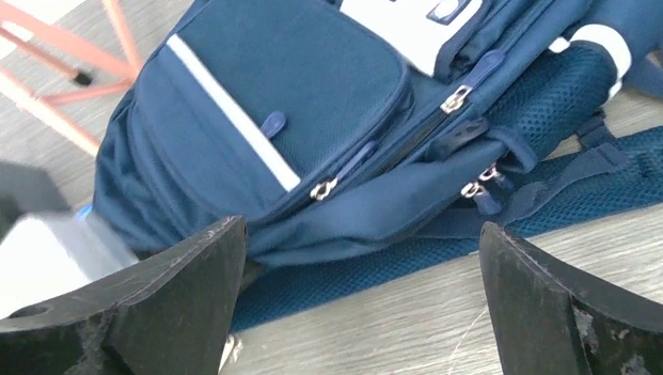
what is distance of the spot at pixel (451, 81) to the camera
I need it in inches. Just the number.
10.8

Find the distance between the spot at pixel (247, 191) and the camera. I need it in inches. Just the number.
11.7

What depth would a depth sensor at the camera report for the spot at pixel (522, 330)? I need it in inches. Just the number.
4.2

does the camera sit more than 8 inches from the spot at pixel (403, 252)
True or false?
True

What is the distance between the camera and the spot at pixel (119, 357)? I need it in inches. Just the number.
3.1

distance from camera to the spot at pixel (6, 286)? I need it in inches. Just the number.
5.1

